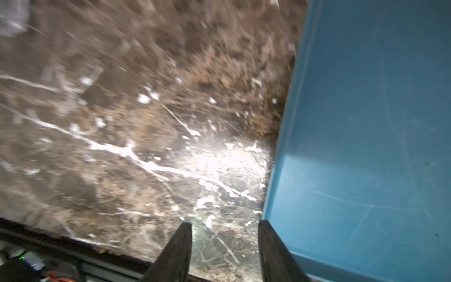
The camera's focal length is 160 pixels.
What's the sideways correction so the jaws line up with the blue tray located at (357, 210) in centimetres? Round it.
11 to the right
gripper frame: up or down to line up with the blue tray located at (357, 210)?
down
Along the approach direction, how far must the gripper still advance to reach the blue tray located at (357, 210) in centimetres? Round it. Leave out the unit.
3
